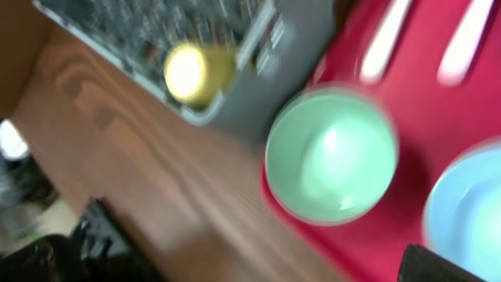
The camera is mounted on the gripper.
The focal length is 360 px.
- Looking at this photo, what's the depth of the bowl @ (332, 145)?
- ~36.2 centimeters
- How far forward must the end effector still travel before its fingertips draw even with the red serving tray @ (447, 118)?
- ~21.6 centimeters
- What direction, left or right, puts the gripper in line with the bowl @ (332, 145)?
- right
- How big is the sideways gap from the hand to the red serving tray, and which way?
- 19.1 centimeters right
